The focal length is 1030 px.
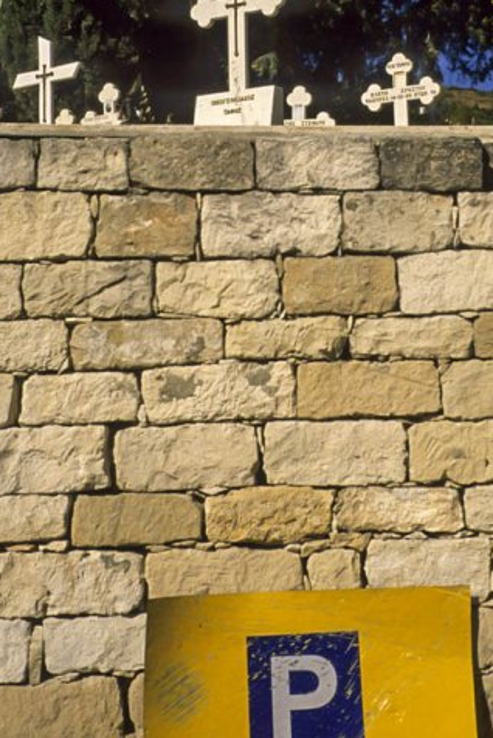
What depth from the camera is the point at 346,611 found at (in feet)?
11.5

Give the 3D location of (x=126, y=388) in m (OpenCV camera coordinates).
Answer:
(-0.41, 0.07, 3.58)

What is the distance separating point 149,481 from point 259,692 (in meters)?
0.79

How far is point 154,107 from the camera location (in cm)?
999

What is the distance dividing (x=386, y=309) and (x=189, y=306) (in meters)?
0.69

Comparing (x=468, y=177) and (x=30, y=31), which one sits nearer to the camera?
(x=468, y=177)

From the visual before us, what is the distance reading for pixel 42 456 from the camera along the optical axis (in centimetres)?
357

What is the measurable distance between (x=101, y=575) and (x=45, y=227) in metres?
1.22

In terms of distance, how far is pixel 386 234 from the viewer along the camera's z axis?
3635 mm

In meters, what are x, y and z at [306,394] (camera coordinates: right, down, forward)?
(0.21, 0.09, 3.58)

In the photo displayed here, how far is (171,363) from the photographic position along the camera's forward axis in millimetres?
3587

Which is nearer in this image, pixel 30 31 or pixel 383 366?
pixel 383 366

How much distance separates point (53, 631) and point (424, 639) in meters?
1.24

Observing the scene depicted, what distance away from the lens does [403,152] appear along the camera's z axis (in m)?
3.66

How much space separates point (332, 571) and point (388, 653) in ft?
1.07

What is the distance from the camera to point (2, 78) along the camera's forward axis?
10266 millimetres

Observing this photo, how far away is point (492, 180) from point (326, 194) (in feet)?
2.01

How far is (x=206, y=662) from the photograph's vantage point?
345 cm

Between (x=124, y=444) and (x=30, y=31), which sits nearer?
(x=124, y=444)

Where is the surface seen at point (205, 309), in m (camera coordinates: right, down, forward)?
(-0.14, -0.21, 3.60)

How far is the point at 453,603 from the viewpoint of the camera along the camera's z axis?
11.4 ft
